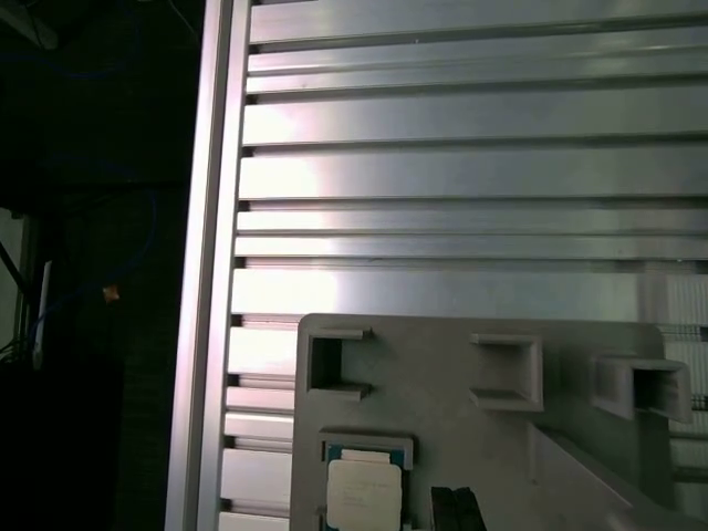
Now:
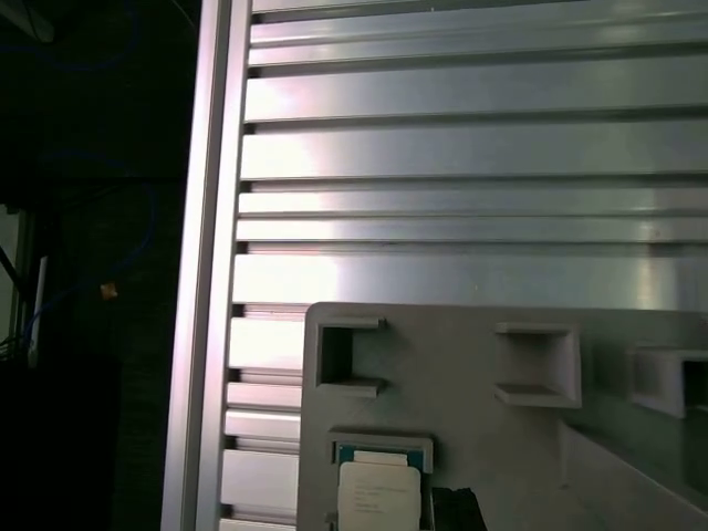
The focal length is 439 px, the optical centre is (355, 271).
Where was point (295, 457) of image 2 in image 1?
[289, 455]
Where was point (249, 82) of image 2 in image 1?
[247, 108]
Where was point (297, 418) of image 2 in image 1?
[290, 420]
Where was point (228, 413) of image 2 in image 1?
[227, 415]
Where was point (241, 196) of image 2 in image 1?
[240, 214]
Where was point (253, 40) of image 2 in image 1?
[251, 69]
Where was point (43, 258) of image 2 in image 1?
[48, 262]
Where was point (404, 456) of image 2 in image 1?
[387, 454]
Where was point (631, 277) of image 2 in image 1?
[597, 291]
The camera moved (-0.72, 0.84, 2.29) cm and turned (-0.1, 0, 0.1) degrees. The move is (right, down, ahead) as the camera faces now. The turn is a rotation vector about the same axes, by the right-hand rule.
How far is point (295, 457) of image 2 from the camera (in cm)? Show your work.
Same point in image 1: (289, 455)
Lens distortion: small
Corrected for the turn = (289, 455) rotated by (0.1, 0, -0.1) degrees = (289, 454)
Shift in x = 289 − 295 = -6 px, too small to triangulate
Estimated depth ≈ 25.5 cm
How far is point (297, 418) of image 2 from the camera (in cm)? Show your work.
Same point in image 1: (290, 420)
Lens distortion: small
Corrected for the turn = (290, 420) rotated by (0.1, 0, -0.1) degrees = (290, 419)
Shift in x = 290 − 297 = -7 px, too small to triangulate
Estimated depth ≈ 25.9 cm
